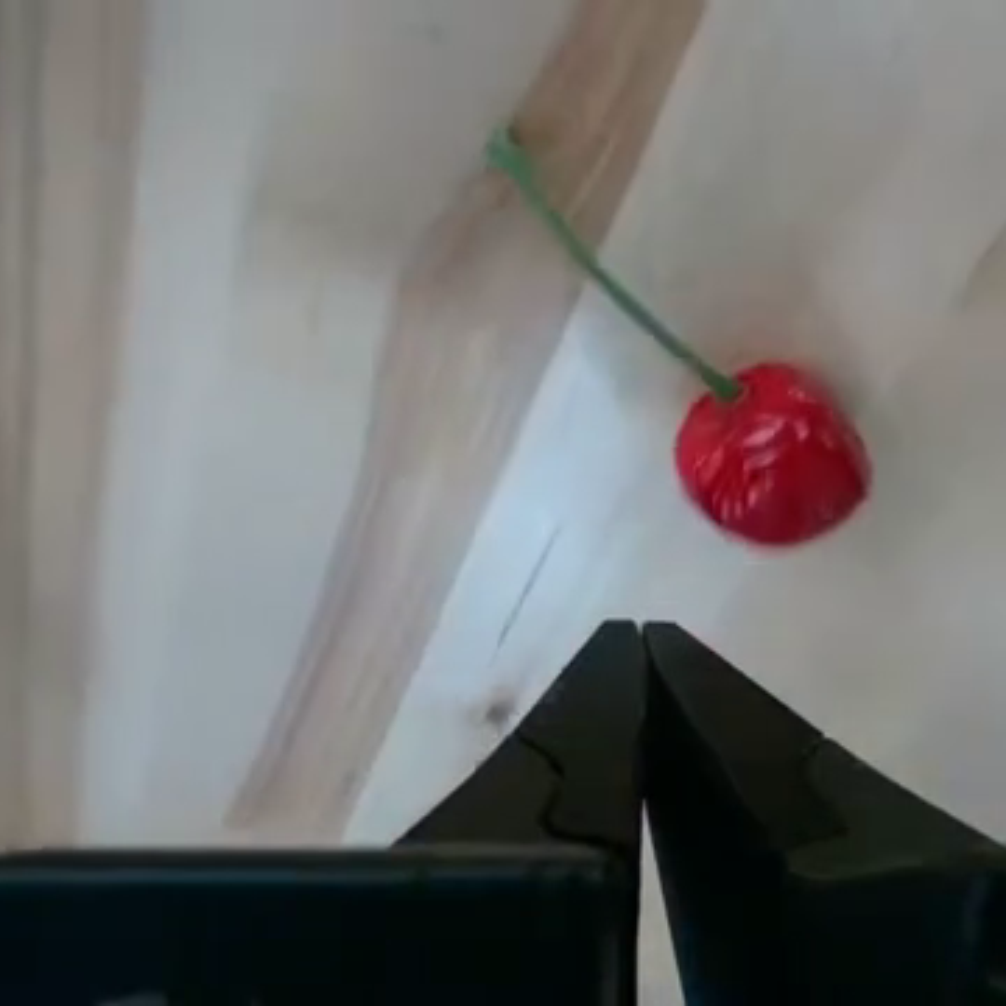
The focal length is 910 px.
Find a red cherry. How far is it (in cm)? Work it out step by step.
Pixel: (772, 456)
Endpoints: (703, 509), (837, 409)
Size in the image = sqrt((837 - 703)**2 + (509 - 409)**2) = 167 px
Actual size ~ 2.2 cm
Depth = focal length * actual size / size in the image = 910 * 2.2 / 167 = 12.0 cm
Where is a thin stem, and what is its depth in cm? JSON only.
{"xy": [512, 163], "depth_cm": 11.0}
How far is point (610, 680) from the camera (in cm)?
8.7
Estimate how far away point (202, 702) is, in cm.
17.1
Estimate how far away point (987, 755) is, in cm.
16.7
